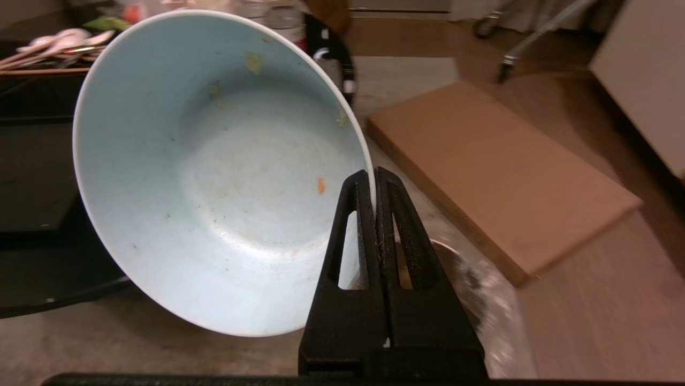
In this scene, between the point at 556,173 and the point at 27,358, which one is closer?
the point at 27,358

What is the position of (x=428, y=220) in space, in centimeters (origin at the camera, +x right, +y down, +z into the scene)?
(24.4, 7.1, 99.2)

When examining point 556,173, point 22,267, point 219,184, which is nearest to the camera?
point 219,184

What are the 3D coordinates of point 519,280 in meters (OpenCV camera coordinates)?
(0.429, 0.207, 0.838)

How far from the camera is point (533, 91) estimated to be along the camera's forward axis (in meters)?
1.509

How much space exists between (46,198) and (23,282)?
0.122 metres

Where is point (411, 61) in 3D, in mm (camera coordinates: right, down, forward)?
(324, -642, 1657)

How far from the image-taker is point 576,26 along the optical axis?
1848 mm

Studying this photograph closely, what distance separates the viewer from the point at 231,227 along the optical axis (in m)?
0.186

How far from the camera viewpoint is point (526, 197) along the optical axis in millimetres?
965

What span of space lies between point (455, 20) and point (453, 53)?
392 mm

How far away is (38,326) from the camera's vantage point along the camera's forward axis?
80.6cm

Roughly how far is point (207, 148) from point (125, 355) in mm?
802

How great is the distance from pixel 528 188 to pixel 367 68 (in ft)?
3.119

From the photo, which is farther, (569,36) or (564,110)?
(569,36)

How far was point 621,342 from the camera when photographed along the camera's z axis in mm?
772

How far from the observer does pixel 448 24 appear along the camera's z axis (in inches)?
76.97

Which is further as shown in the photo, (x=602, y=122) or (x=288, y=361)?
(x=602, y=122)

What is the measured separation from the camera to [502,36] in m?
1.853

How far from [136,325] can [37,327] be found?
0.782 ft

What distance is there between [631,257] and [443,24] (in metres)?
1.563

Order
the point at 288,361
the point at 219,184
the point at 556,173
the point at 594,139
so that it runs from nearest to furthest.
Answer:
1. the point at 219,184
2. the point at 288,361
3. the point at 556,173
4. the point at 594,139

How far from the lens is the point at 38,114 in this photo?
1.838 feet
